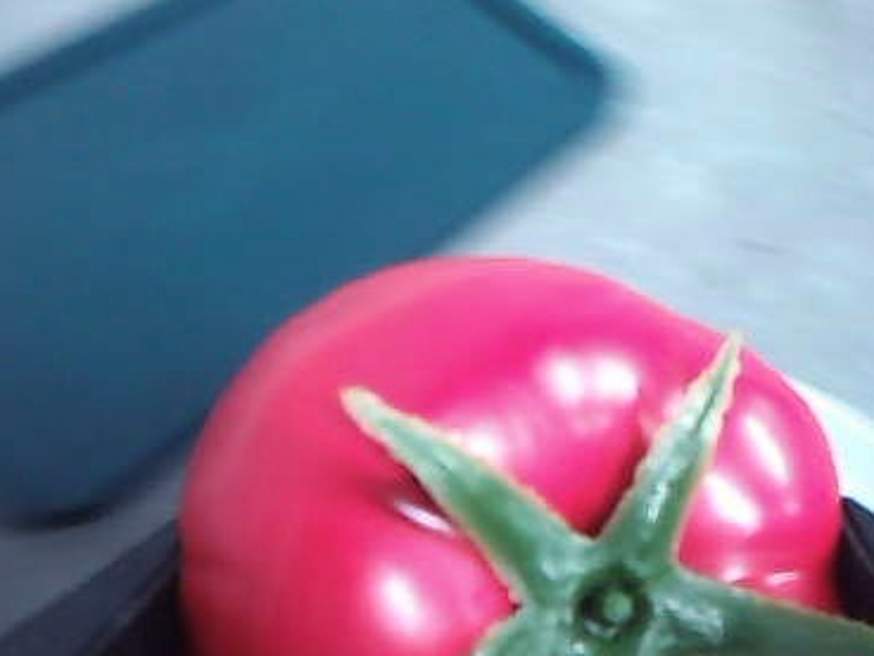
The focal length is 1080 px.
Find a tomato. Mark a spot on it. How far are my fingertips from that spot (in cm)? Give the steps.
Where the fingertips would meet: at (534, 536), depth ≈ 12.3 cm
Tomato: at (457, 645), depth ≈ 10.1 cm
Forward = object depth − fingertip depth = 10.1 − 12.3 = -2.2 cm
Right of the fingertips ≈ -0.7 cm
Down from the fingertips ≈ 0.5 cm
Total distance = √(forward² + right² + down²) = √((-2.2)² + (-0.7)² + 0.5²) = 2.4 cm
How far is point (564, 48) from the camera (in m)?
0.445
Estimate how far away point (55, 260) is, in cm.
35.0
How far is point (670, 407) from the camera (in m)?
0.113
